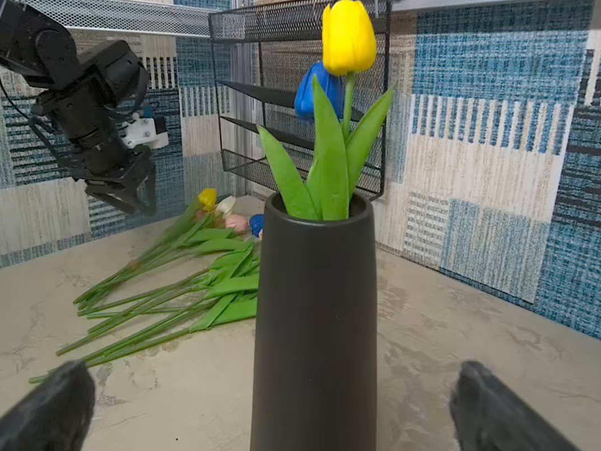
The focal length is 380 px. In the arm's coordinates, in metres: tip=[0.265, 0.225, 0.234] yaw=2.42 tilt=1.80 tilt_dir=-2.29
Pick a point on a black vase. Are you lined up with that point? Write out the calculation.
Black vase: at (313, 352)
Spot straight below the gripper: below the image
Gap right in the image ≈ 0.027 m
Gap up in the image ≈ 0.119 m
Image right, in the arm's axes = (cos(yaw), sin(yaw)) = (cos(2.42), sin(2.42)) = (-0.751, 0.661)
Image up, in the arm's axes = (-sin(yaw), cos(yaw)) = (-0.661, -0.751)
Move = gap right × image right + gap up × image up = 0.027 × (-0.751, 0.661) + 0.119 × (-0.661, -0.751) = (-0.099, -0.072) m
Goal = tip + move = (0.265, 0.225) + (-0.099, -0.072) = (0.166, 0.153) m
Length of the move = √((-0.099)² + (-0.072)²) = 0.122 m
Lined up (within 0.02 m)? 0.122 ≥ 0.02, so no
